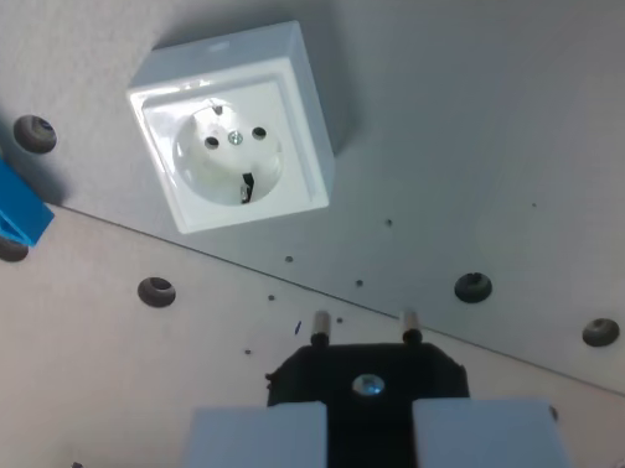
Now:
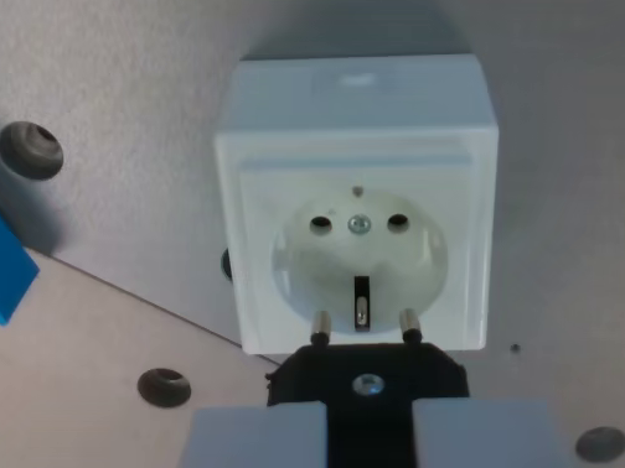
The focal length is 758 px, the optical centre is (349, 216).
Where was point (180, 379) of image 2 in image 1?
[168, 288]
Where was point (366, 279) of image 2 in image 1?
[250, 175]
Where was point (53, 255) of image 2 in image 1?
[62, 205]
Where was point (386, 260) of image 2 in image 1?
[257, 159]
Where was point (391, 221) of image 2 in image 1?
[254, 132]
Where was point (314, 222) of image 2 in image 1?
[207, 141]
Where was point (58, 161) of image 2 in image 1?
[54, 140]
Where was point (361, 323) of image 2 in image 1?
[244, 199]
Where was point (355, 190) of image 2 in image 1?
[215, 109]
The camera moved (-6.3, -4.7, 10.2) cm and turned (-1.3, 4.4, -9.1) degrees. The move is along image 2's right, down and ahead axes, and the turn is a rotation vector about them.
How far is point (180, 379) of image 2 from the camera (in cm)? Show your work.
In image 1: (168, 288)
Lens distortion: small
With the camera's turn undone = (168, 288) rotated by (1.3, -4.4, 9.1) degrees = (98, 237)
Shift in y = 237 - 379 = -142 px
Pixels from centre = 237 - 216 = 21 px
Depth = (focal length * move down - pixels from centre * move ahead) / shift = (758 * (-4.7) - 21 * 10.2) / (-142) = (-3562.6 - 214.2) / (-142) = -3776.8 / (-142) = 26.6 cm
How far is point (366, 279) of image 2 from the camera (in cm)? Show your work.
In image 1: (250, 175)
Lens distortion: small
With the camera's turn undone = (250, 175) rotated by (1.3, -4.4, 9.1) degrees = (199, 137)
Shift in x = 199 - 366 = -167 px
Pixels from centre = 199 - 349 = -150 px
Depth = (focal length * move right - pixels from centre * move ahead) / shift = (758 * (-6.3) - (-150) * 10.2) / (-167) = (-4775.4 - (-1530)) / (-167) = -3245.4 / (-167) = 19.4 cm
